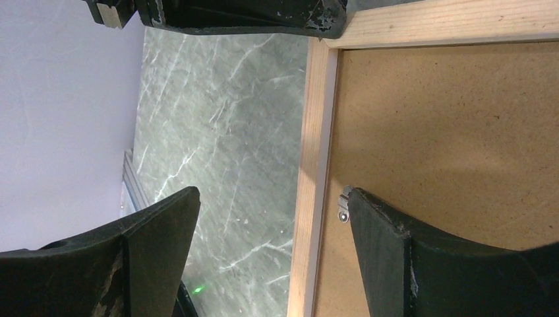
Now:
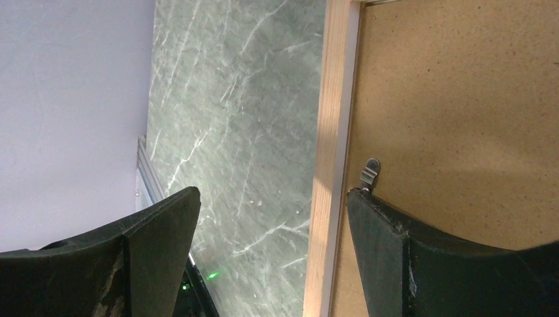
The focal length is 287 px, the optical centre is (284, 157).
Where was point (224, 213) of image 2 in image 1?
[211, 230]
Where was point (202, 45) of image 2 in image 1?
[192, 68]
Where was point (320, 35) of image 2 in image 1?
[303, 70]
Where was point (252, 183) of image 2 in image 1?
[239, 202]
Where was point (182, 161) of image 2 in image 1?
[170, 177]
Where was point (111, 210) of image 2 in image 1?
[95, 223]
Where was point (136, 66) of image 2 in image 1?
[125, 81]
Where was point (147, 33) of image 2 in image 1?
[137, 50]
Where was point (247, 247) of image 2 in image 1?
[233, 263]
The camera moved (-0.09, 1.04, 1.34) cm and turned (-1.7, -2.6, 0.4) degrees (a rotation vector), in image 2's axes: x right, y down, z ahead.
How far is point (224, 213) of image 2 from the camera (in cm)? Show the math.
Match in image 1: (211, 230)
Lens distortion: small
Corrected for the turn = (211, 230) rotated by (1.7, 2.6, -0.4) degrees = (226, 221)
Shift in y = 221 − 213 = 8 px, too small to triangulate
Depth ≈ 30.6 cm
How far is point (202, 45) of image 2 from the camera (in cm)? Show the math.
Match in image 1: (192, 68)
Lens distortion: small
Corrected for the turn = (192, 68) rotated by (1.7, 2.6, -0.4) degrees = (205, 60)
Shift in y = 60 − 45 = 15 px
Pixels from centre = 60 − 157 = -97 px
Depth = (focal length × move down − pixels from centre × move ahead) / shift = (287 × 1.04 − (-97) × 1.34) / 15 = (298.48 − (-129.98)) / 15 = 428.46 / 15 = 28.6 cm
